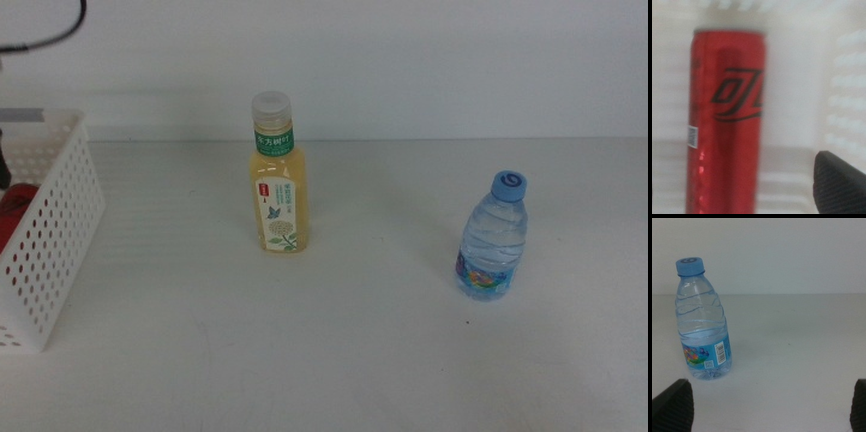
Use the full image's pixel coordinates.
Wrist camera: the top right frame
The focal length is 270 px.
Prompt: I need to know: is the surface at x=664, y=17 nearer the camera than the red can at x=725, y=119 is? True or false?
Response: false

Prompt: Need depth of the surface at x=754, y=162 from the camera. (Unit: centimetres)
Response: 19.2 cm

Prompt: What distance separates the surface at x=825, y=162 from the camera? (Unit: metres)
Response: 0.110 m

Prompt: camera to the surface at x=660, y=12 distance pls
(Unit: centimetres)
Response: 20.4 cm

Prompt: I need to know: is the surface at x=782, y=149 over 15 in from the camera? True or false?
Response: false

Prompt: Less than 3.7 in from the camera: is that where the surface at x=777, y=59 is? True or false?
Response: false

